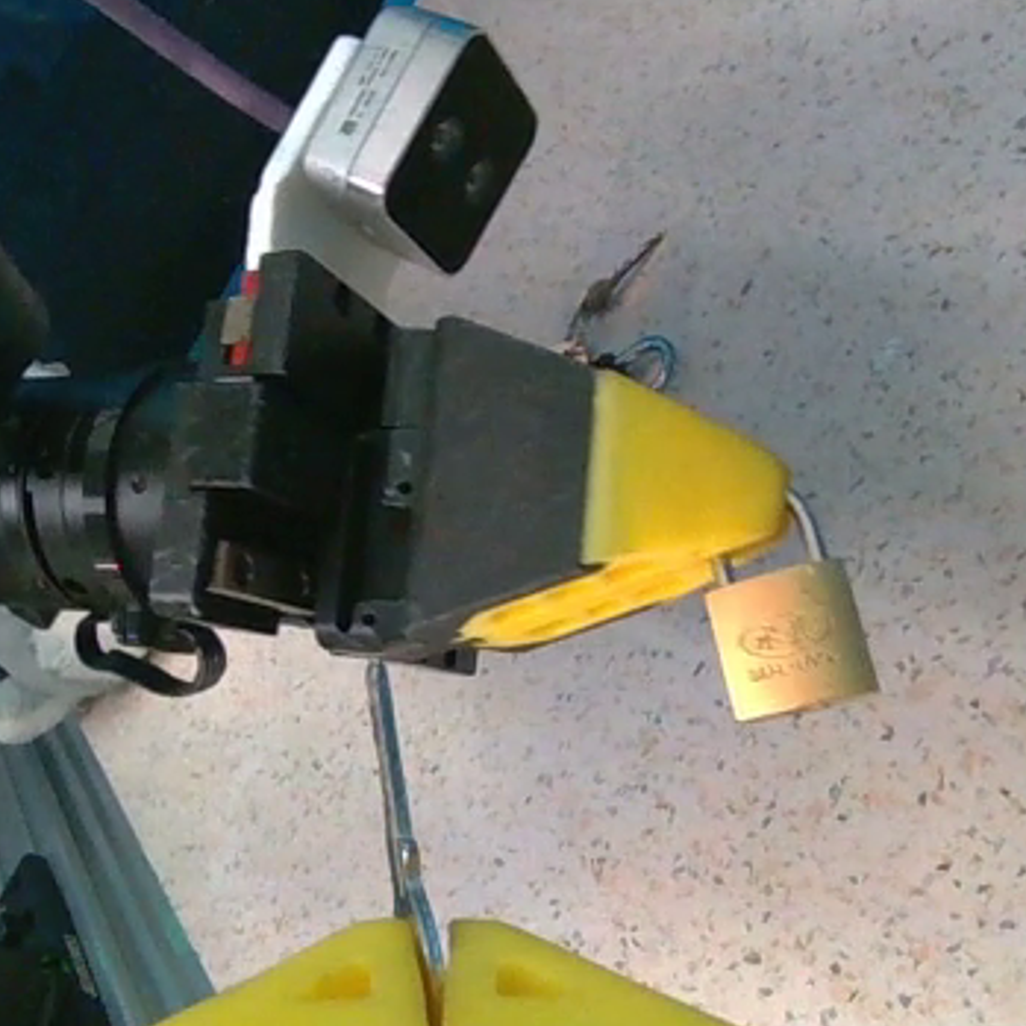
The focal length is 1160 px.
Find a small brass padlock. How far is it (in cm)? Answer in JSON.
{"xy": [786, 627], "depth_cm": 19.9}
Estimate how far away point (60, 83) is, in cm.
67.9
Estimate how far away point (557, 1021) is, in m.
0.07
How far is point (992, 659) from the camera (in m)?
0.24
